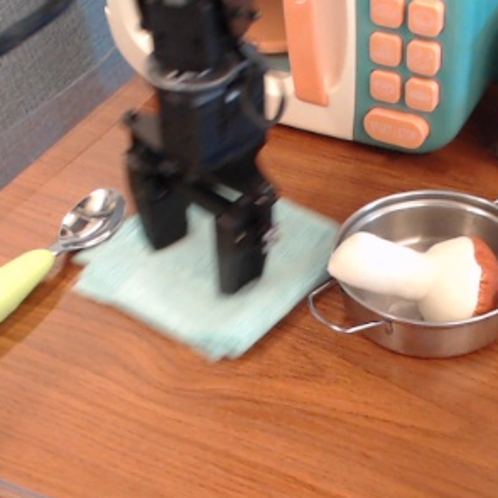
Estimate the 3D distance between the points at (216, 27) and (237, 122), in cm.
5.0
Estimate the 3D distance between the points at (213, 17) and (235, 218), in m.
0.089
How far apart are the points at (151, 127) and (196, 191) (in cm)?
4.1
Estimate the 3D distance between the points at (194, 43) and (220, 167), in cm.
6.0
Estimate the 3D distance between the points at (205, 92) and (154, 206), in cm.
8.7
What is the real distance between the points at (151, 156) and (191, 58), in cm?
7.7
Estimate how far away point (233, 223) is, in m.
0.479
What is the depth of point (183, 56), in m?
0.451
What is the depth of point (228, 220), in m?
0.480
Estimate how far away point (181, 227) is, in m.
0.551
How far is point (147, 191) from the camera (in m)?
0.519
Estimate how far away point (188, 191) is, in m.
0.506
